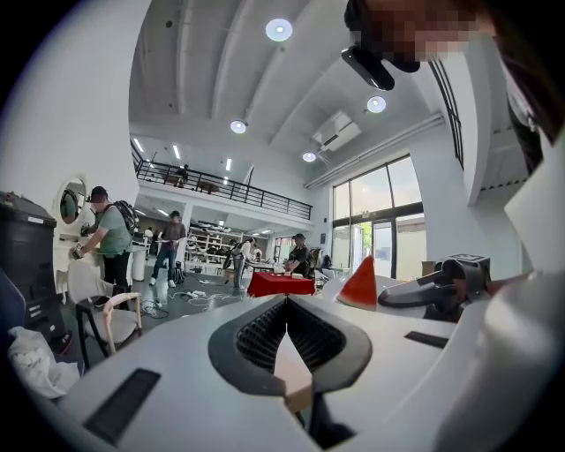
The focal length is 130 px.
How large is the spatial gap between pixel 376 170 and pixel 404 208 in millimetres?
1810

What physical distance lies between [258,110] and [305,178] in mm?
3659

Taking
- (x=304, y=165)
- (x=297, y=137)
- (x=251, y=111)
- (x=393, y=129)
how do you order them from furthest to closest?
1. (x=304, y=165)
2. (x=297, y=137)
3. (x=251, y=111)
4. (x=393, y=129)

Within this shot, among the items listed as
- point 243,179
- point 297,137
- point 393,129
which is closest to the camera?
point 393,129

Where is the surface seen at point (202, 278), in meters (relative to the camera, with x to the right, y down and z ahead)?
(-2.413, 1.471, 3.458)

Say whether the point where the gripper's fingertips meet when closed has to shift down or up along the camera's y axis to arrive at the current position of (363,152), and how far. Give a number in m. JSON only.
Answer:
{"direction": "up", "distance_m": 2.704}

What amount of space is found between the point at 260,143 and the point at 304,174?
2524mm

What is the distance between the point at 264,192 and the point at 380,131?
491.1 cm

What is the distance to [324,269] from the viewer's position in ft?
14.54

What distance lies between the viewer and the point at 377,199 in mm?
3902

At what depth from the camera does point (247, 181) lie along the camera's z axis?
21.122 ft

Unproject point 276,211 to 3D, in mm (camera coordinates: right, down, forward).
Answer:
(-314, -678, 5245)

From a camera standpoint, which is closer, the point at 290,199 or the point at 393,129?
the point at 393,129

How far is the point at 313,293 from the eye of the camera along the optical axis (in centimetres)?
178.1

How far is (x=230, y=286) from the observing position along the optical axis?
3.29 metres

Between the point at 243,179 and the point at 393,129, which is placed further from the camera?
the point at 243,179

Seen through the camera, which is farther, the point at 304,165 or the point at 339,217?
the point at 304,165

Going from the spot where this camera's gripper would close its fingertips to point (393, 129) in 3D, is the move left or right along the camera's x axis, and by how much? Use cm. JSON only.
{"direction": "right", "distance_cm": 347.5}

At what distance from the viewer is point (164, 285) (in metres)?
2.14

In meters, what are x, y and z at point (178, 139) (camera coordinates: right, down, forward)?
(-4.282, -3.631, 3.983)

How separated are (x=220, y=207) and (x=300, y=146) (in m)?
4.28

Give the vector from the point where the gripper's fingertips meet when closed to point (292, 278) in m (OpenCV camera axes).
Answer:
(0.110, 0.691, 1.813)

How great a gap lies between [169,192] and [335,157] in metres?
6.45

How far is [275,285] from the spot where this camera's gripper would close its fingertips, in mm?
1609

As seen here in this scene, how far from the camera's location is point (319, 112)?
3.83 meters

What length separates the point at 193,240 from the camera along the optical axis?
3931 mm

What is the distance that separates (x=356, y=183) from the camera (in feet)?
15.67
